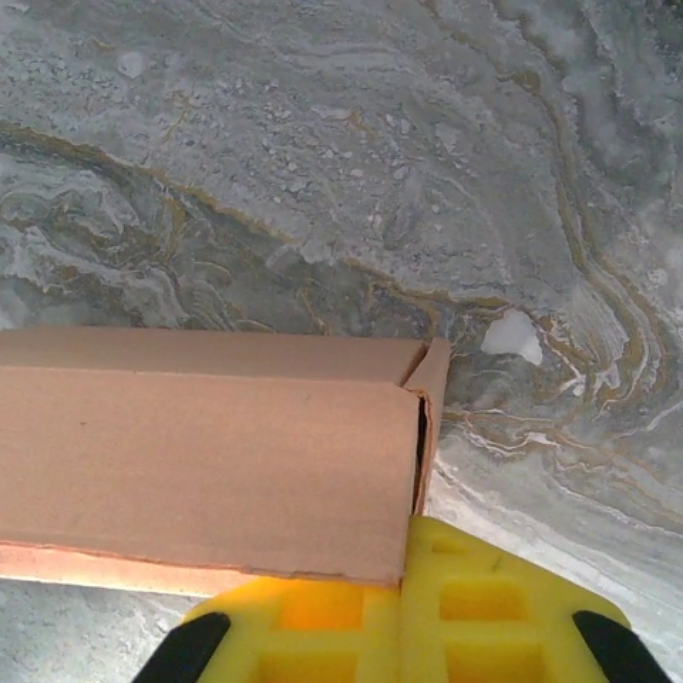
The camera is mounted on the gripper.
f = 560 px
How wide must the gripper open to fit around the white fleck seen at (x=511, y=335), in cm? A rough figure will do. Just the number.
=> 2
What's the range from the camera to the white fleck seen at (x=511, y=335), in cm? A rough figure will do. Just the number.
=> 20
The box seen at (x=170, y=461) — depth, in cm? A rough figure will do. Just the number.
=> 9
